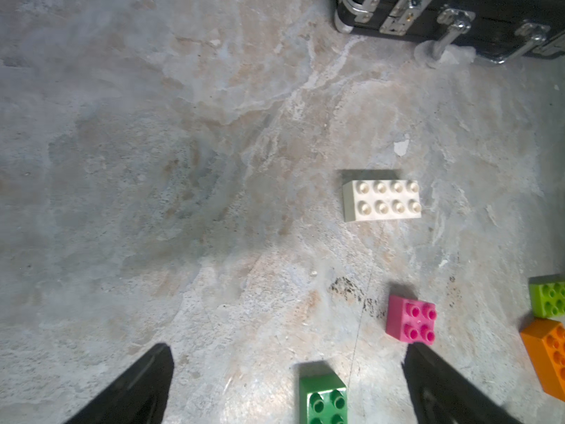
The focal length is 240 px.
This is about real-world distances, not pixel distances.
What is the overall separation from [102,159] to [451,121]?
325 mm

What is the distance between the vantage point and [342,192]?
214 mm

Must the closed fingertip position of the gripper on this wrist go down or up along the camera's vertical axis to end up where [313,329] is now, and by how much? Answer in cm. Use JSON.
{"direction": "down", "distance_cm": 3.9}

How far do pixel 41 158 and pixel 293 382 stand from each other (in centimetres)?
24.0

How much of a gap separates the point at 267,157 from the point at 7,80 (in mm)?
186

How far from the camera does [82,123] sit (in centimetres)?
17.8

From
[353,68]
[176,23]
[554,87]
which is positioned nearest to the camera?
[176,23]

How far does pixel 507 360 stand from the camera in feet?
0.762

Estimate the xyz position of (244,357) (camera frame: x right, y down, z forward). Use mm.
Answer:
(-29, 105, 181)

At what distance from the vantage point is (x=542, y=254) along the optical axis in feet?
0.843

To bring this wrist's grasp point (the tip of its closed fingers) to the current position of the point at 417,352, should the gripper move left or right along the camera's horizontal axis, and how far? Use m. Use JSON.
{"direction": "right", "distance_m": 0.047}

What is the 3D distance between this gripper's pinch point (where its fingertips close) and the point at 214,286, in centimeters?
10.4

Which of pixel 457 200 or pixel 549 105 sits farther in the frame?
pixel 549 105

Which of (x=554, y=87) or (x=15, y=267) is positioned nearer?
(x=15, y=267)

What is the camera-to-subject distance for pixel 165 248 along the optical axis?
17.9 cm

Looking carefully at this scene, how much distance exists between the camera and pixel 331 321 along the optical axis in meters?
0.199

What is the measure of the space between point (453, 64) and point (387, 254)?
21.4cm

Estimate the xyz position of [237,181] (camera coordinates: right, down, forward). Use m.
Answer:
(-0.037, -0.023, 0.196)

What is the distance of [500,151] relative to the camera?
0.261 meters

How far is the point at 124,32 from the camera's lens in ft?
0.629

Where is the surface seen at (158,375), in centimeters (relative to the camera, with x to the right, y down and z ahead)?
(-4.3, 5.3, 8.3)

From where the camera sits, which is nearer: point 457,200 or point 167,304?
point 167,304

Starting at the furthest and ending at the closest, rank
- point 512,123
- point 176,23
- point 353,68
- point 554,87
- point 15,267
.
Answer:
point 554,87 → point 512,123 → point 353,68 → point 176,23 → point 15,267

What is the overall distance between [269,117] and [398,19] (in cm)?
14.2

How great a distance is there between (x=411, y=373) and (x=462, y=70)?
1.008 feet

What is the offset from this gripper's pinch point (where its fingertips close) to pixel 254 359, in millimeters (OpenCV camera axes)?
(-24, 55, 88)

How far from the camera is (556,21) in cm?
22.4
